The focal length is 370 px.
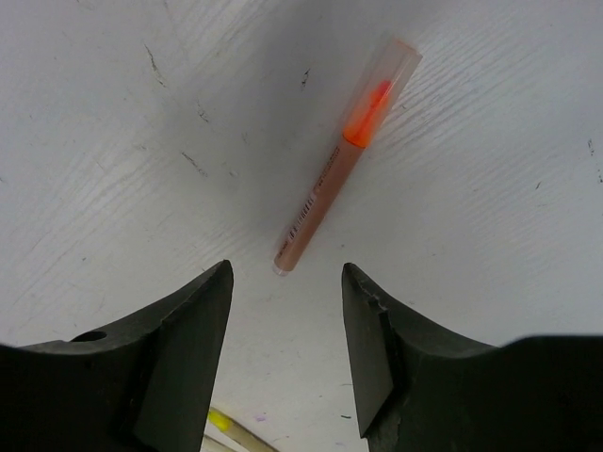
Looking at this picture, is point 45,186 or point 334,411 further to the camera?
point 334,411

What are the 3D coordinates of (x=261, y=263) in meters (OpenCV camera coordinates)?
(-0.022, 0.017, 0.201)

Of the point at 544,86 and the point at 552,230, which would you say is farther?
the point at 552,230

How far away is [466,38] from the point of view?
0.132m

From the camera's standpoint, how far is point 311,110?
0.151m

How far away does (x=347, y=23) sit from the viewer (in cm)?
13.2

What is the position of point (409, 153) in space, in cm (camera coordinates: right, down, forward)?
(4.6, -3.4, 15.9)

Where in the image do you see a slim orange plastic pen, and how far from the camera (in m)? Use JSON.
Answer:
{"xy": [320, 202], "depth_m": 0.171}

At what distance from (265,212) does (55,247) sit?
12.4 cm

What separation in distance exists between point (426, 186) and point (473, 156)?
0.023 meters

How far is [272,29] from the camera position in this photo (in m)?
0.135

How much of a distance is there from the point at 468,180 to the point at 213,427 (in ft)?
0.940

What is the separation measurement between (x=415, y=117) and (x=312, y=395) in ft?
0.699

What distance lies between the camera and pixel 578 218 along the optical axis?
0.565 ft

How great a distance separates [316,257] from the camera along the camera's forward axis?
196mm

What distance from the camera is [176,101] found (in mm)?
152

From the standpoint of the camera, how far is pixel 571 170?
0.520ft

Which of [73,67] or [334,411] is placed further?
[334,411]
